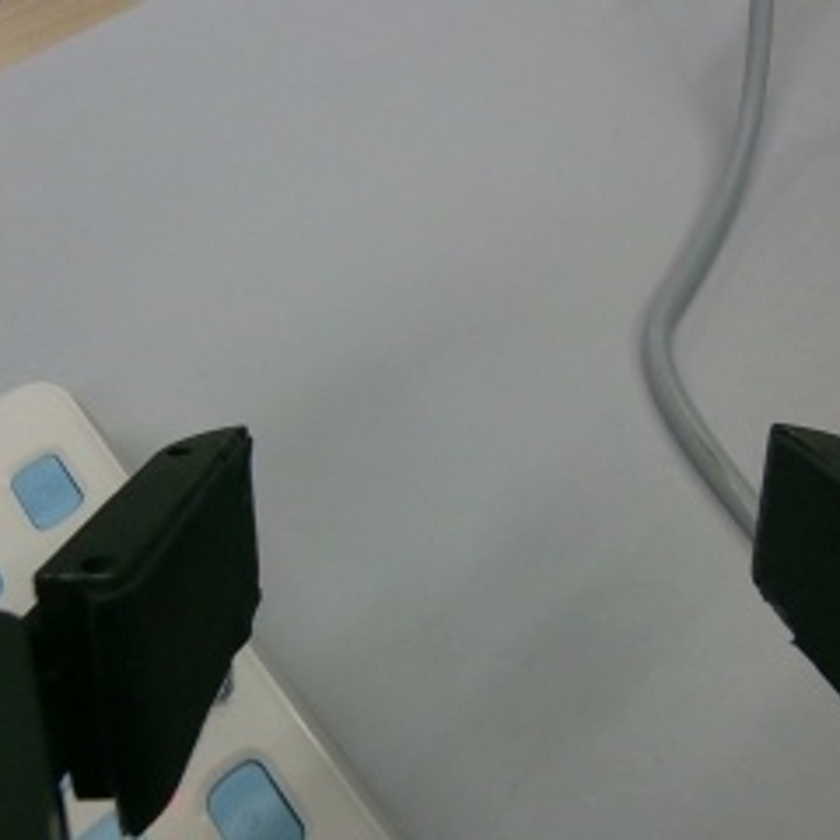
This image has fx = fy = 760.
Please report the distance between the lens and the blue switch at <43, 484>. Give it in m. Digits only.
0.166
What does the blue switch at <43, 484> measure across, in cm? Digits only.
1.1
